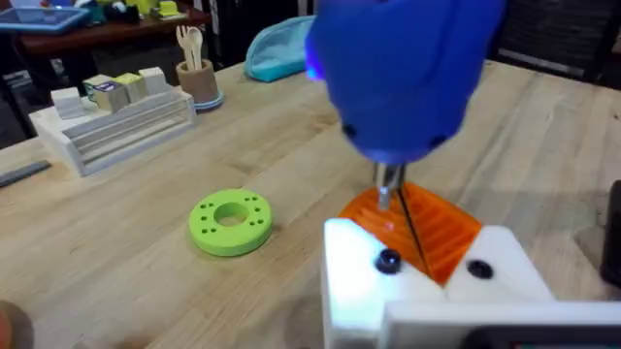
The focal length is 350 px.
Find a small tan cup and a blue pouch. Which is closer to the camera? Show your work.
Small tan cup: pixel (197, 80), depth ≈ 57.5 cm
Blue pouch: pixel (275, 54), depth ≈ 70.0 cm
Comparison: 57.5 < 70.0
Answer: small tan cup
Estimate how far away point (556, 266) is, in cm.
36.6
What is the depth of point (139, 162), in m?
0.48
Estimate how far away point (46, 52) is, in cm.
116.9
